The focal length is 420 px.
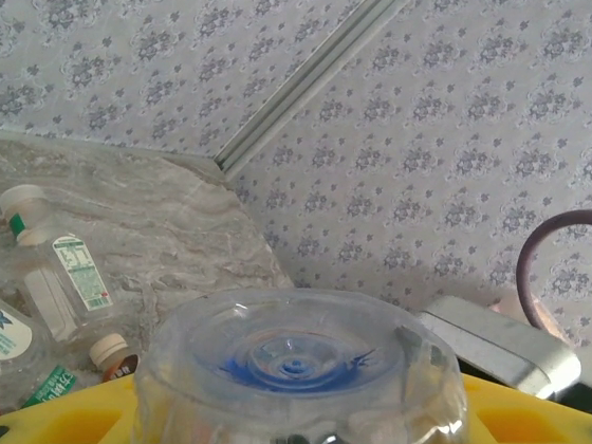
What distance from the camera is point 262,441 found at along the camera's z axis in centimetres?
5.0

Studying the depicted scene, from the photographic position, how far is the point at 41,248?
14.53 inches

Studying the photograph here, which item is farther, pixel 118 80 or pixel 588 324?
pixel 588 324

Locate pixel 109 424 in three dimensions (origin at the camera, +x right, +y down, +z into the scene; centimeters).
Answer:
(-3.1, 3.4, 6.7)

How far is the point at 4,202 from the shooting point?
389mm

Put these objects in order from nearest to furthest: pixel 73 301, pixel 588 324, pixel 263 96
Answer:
pixel 73 301, pixel 588 324, pixel 263 96

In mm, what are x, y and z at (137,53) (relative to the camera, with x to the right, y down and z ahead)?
(-200, -213, 525)

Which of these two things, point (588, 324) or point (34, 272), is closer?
point (34, 272)

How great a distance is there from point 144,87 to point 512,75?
0.546 m

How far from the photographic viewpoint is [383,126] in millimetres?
733

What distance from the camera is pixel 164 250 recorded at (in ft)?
1.822

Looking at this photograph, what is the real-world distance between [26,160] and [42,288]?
0.186 m

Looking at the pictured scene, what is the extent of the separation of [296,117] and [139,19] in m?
0.377

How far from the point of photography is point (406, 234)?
2.373ft

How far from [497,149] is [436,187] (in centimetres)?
10.8

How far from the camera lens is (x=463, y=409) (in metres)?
0.068

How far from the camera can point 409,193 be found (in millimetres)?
717
